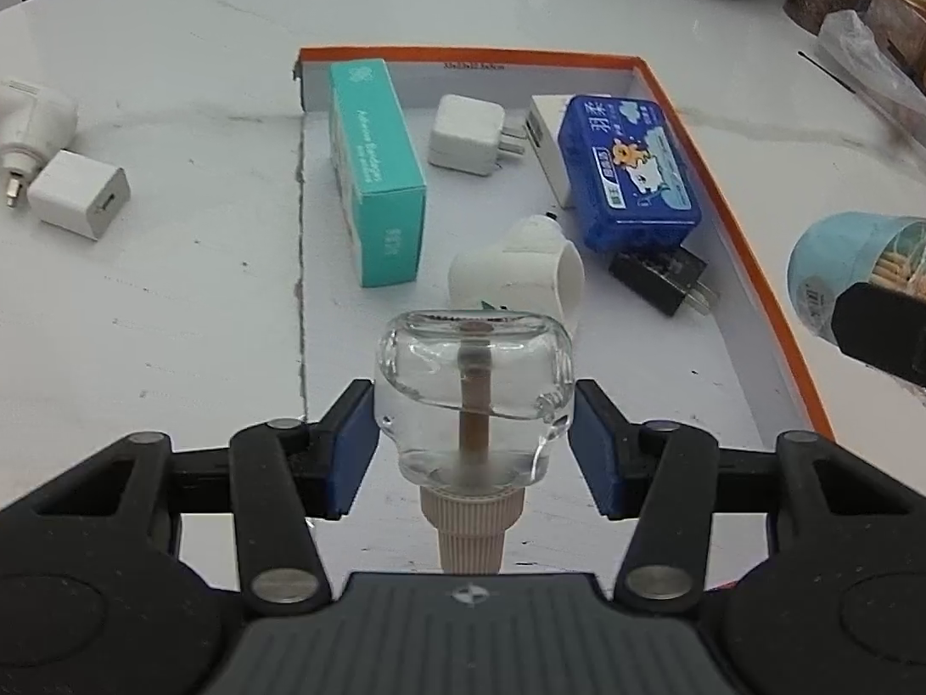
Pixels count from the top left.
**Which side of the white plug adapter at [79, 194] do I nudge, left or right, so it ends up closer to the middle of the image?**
left

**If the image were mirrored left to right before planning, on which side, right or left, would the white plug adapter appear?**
right

